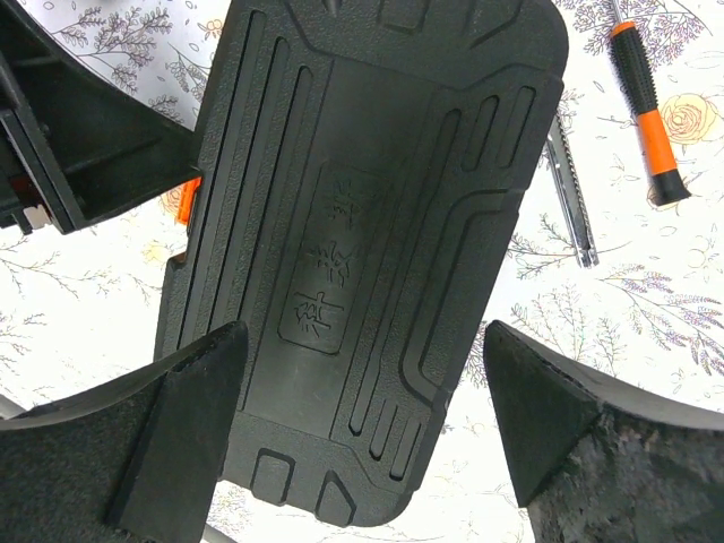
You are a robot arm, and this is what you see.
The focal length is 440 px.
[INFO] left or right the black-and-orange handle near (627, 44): right
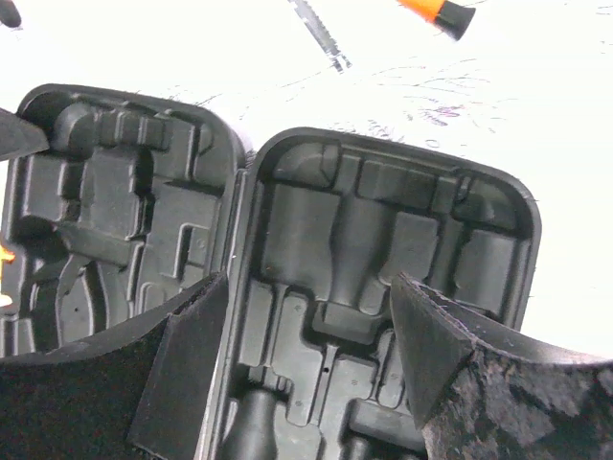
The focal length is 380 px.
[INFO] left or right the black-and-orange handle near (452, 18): right
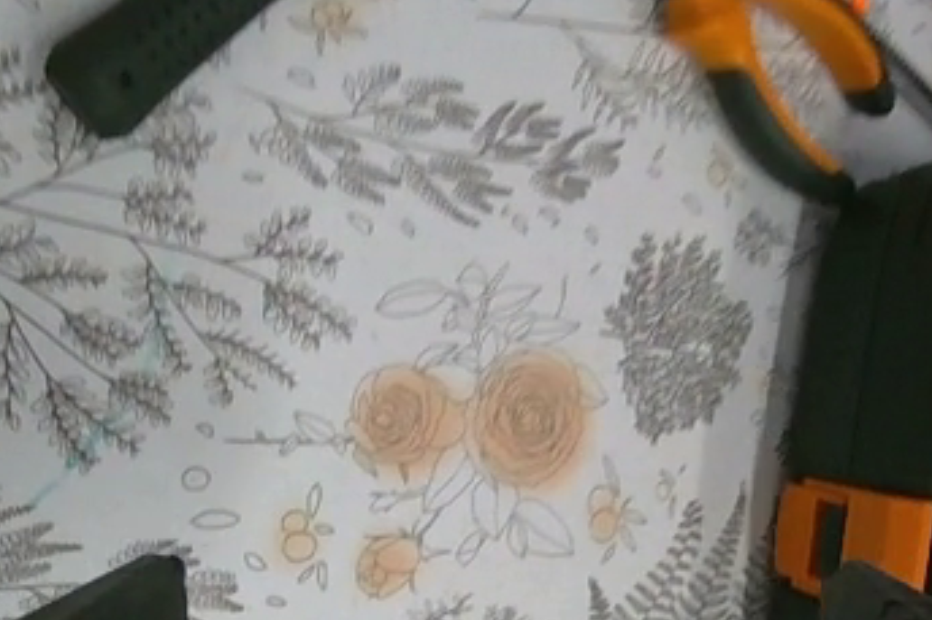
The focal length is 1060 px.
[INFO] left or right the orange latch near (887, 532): right
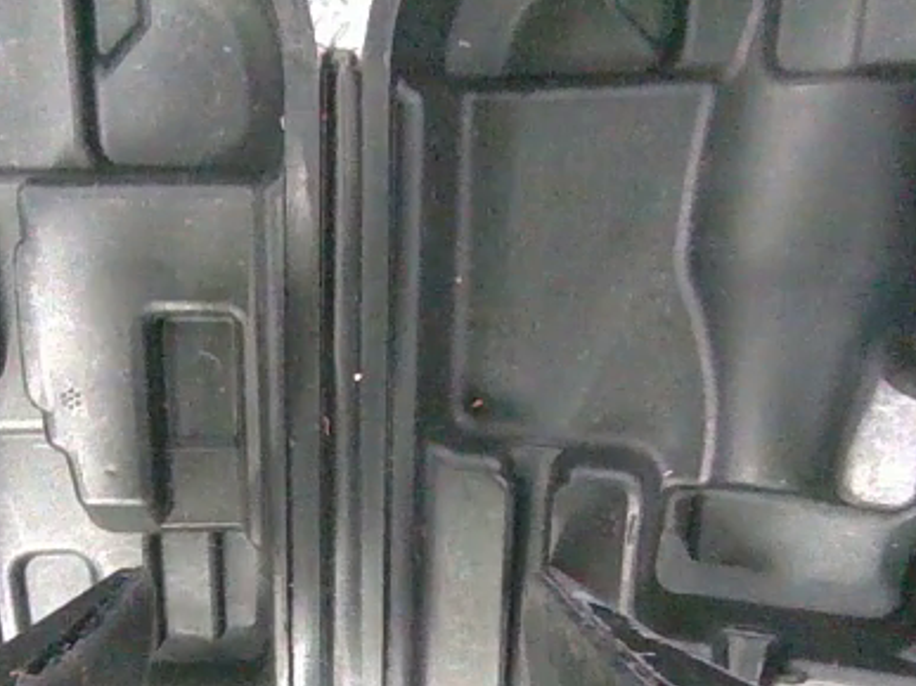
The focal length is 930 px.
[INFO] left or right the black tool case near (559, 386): right
